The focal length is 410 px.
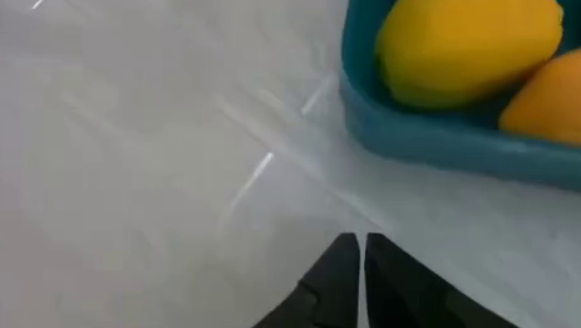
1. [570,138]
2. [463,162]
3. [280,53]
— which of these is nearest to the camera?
[570,138]

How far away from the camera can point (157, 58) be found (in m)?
0.175

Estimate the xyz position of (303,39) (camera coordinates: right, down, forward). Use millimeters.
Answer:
(6, -52, 175)

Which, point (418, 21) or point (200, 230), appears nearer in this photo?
point (418, 21)

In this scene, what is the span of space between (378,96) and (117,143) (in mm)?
106

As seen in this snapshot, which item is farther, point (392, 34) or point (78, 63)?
point (78, 63)

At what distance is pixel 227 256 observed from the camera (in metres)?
0.157

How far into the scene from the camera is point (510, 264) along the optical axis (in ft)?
0.503

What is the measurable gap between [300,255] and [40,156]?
0.355ft

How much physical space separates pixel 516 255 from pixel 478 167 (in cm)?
3.9

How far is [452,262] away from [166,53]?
0.470ft

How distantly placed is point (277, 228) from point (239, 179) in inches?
0.97

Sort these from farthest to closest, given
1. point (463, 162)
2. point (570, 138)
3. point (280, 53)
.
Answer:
point (280, 53)
point (463, 162)
point (570, 138)

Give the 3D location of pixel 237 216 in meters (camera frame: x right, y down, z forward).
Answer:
(-0.020, 0.021, 0.160)

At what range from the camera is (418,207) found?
0.159 metres

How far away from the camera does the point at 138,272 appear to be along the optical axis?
0.157m

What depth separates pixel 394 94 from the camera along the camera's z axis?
0.155m

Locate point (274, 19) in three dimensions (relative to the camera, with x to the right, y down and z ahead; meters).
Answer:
(-0.006, -0.061, 0.177)

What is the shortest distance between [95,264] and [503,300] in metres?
0.157

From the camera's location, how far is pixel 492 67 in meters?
0.134

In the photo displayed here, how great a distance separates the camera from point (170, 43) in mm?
176

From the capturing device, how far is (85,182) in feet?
0.540

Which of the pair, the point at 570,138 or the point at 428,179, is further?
the point at 428,179
